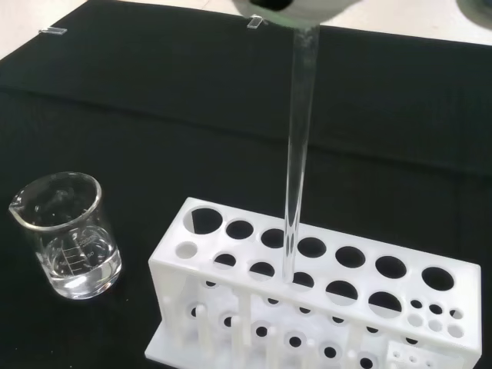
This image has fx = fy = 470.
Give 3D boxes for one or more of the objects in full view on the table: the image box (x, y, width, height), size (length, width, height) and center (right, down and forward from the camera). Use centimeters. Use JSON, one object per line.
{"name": "glass beaker", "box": [9, 172, 112, 127], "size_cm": [6.9, 6.5, 9.7], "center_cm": [-15.2, 4.7, 41.6]}

